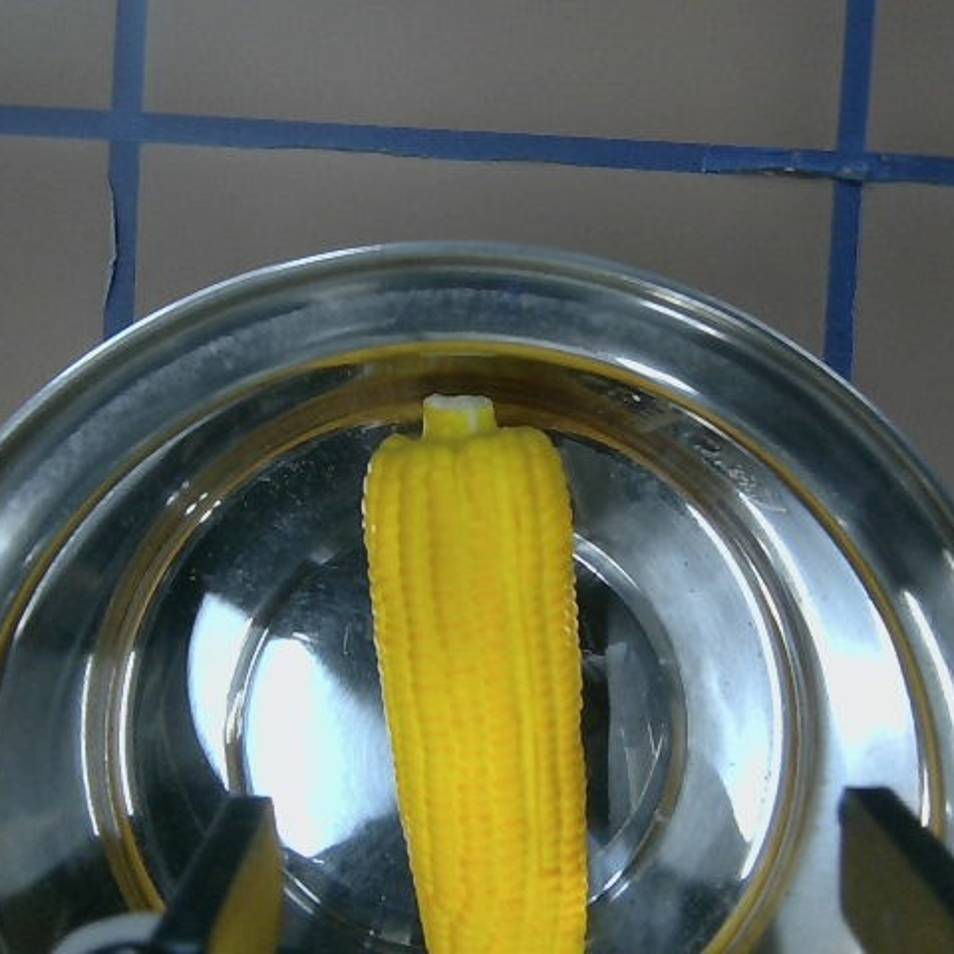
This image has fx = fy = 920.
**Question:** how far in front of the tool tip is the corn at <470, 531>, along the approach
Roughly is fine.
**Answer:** The corn at <470, 531> is 6 cm ahead.

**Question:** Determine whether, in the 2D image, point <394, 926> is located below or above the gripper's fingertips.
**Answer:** Point <394, 926> appears below the gripper's fingertips in the 2D image.

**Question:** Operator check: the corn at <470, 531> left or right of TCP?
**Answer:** The corn at <470, 531>? left.

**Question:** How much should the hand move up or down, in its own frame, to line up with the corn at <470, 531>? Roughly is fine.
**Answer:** Move the gripper 4 cm up.

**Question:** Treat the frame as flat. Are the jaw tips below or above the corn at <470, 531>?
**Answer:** In the frame, the jaw tips are below the corn at <470, 531>.

